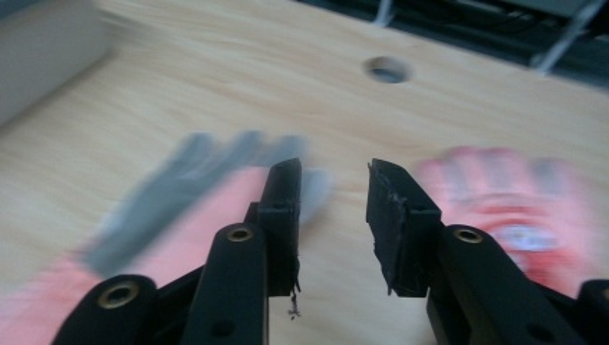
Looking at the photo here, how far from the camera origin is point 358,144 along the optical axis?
0.918 feet

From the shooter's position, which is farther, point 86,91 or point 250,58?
point 250,58

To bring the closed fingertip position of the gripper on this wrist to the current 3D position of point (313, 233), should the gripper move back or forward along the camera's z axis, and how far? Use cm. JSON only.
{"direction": "forward", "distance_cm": 11.3}

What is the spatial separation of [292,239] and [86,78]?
33.3 centimetres

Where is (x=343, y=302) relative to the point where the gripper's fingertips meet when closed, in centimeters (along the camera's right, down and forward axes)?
(1.7, 7.7, 8.7)

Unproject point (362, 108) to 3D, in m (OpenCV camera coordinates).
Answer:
(0.058, -0.063, 0.308)

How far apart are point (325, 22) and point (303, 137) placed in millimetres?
202

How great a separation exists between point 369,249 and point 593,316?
0.552 feet

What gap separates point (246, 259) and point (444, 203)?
0.597 feet

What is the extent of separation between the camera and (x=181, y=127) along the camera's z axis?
10.95 inches

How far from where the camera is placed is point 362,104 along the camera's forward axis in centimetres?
31.2

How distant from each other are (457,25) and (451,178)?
174.2cm

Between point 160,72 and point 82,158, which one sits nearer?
point 82,158

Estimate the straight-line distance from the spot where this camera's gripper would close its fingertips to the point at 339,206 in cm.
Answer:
13.1

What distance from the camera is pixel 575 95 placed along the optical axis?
1.118 ft

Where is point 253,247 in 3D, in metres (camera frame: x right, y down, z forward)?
(-0.011, 0.016, 0.065)

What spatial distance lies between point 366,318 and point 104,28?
351 mm

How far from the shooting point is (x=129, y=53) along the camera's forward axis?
0.335 meters

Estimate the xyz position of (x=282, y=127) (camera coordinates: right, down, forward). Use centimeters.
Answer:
(-2.0, -4.1, 28.6)

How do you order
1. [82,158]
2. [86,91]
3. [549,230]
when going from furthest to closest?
[86,91], [82,158], [549,230]

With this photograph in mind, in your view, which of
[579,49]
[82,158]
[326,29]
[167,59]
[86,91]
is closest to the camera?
[82,158]

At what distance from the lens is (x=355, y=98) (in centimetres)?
31.6

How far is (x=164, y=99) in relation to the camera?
0.297 metres

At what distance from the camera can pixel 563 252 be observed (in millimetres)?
173

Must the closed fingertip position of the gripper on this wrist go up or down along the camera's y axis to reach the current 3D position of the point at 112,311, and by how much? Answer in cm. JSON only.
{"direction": "down", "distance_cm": 1.7}

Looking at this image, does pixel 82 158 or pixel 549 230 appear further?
pixel 82 158

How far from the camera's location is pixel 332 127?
0.290m
